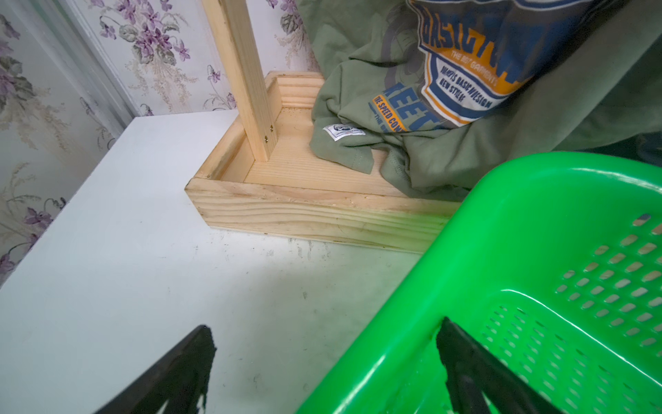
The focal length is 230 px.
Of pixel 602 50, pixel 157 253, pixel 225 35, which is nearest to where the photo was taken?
pixel 602 50

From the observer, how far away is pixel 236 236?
23.0 cm

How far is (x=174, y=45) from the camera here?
334 mm

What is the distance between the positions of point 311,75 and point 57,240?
1.128 feet

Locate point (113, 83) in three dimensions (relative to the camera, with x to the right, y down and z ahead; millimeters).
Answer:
(-331, -176, 358)

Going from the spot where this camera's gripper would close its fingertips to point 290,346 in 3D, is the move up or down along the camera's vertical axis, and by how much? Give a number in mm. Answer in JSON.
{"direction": "down", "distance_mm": 47}

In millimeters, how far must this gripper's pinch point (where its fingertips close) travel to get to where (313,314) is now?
92

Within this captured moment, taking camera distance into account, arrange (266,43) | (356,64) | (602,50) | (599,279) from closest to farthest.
(602,50) → (599,279) → (356,64) → (266,43)

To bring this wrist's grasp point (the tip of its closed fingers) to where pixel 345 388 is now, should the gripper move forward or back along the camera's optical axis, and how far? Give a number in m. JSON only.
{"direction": "back", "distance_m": 0.019}

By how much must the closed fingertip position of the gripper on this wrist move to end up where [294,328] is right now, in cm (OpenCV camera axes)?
(-2.5, 3.8, 8.1)

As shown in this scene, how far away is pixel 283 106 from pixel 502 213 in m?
0.32

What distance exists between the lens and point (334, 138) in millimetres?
267

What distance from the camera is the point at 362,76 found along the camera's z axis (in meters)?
0.30

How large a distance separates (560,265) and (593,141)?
73 millimetres

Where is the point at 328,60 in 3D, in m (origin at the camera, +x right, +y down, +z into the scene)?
(0.002, -0.182, 0.315)

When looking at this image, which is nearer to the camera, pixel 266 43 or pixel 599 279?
pixel 599 279

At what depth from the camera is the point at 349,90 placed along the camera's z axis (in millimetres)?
297

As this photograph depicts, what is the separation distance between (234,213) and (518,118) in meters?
0.23

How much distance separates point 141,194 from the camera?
10.79 inches

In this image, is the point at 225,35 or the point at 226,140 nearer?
the point at 225,35

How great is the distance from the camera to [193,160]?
307 mm

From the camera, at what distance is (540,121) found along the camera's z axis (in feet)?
0.47

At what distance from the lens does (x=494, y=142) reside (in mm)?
183

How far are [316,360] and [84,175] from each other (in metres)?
0.41

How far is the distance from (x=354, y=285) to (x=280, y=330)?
0.217ft

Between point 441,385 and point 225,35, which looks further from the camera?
point 225,35

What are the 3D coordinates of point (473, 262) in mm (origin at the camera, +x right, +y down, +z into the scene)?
(70, 26, 110)
